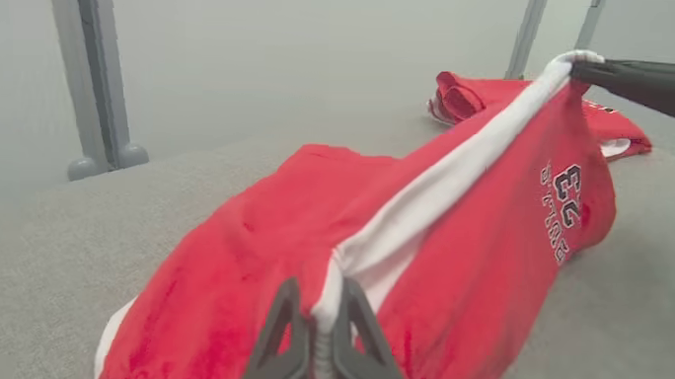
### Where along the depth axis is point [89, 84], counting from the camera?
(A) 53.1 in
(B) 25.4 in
(B) 25.4 in

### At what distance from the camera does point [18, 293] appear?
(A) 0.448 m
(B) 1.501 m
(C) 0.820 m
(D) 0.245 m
(D) 0.245 m

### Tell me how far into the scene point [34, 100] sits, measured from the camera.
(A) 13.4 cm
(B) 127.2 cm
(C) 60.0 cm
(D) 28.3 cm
(C) 60.0 cm

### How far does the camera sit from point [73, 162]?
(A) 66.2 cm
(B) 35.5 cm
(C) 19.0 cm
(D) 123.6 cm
(A) 66.2 cm

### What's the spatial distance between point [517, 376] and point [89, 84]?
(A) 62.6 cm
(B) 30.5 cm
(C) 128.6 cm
(A) 62.6 cm

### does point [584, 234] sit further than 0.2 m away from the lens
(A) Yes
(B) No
(A) Yes

